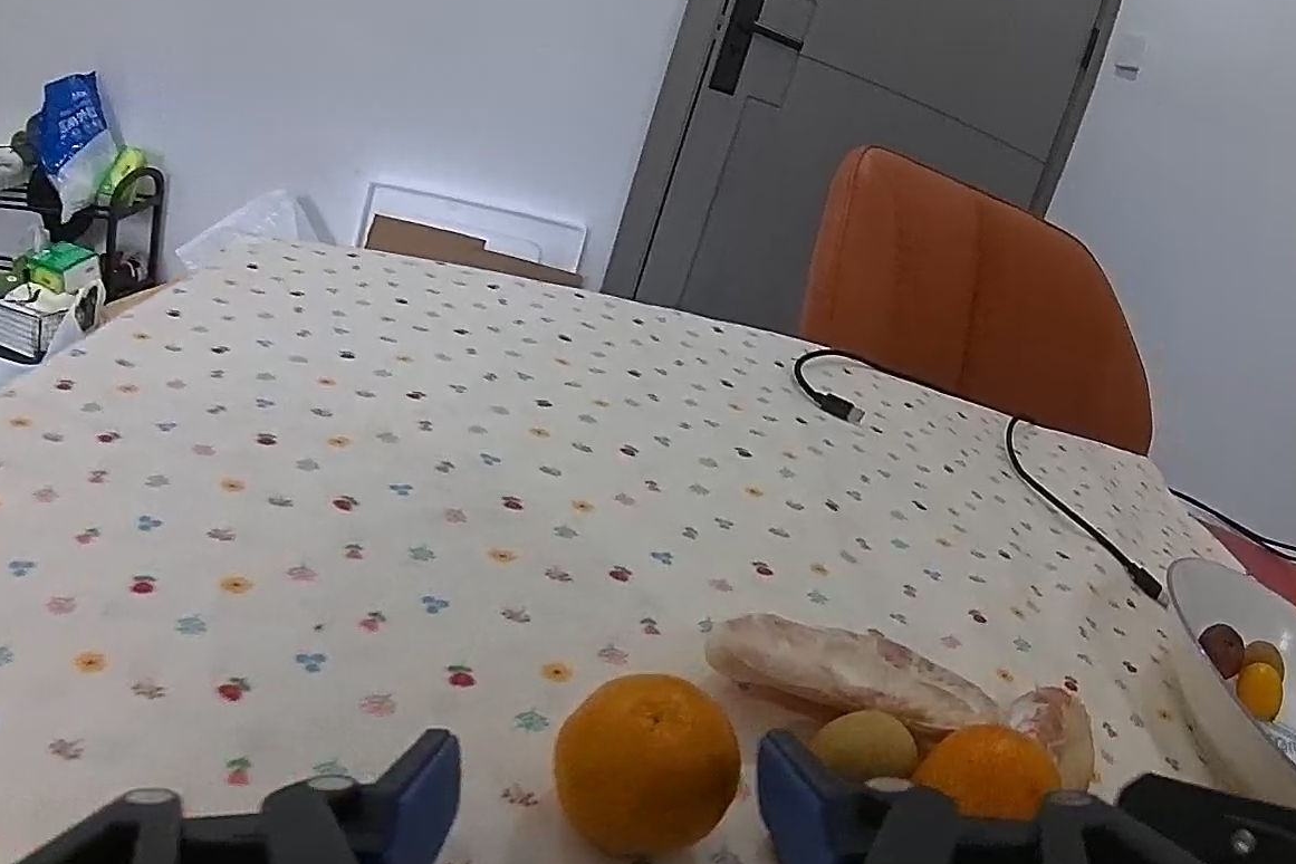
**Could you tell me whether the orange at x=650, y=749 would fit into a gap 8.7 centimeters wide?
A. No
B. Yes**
B. Yes

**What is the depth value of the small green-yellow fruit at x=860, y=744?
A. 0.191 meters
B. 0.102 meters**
A. 0.191 meters

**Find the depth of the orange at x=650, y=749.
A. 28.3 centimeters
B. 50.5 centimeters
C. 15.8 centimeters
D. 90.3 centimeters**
C. 15.8 centimeters

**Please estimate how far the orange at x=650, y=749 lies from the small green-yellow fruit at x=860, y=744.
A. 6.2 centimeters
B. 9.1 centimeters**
A. 6.2 centimeters

